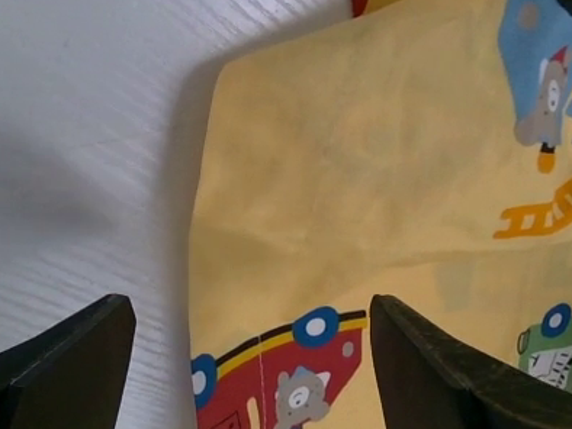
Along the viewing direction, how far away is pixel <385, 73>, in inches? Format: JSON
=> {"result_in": 6.0}
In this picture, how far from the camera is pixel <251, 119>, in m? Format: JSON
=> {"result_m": 0.153}
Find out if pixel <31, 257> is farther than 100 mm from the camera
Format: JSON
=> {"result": true}
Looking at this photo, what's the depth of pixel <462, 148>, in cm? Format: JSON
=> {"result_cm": 16.1}
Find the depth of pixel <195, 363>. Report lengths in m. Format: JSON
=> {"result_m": 0.171}
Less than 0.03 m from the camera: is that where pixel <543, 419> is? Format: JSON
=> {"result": false}
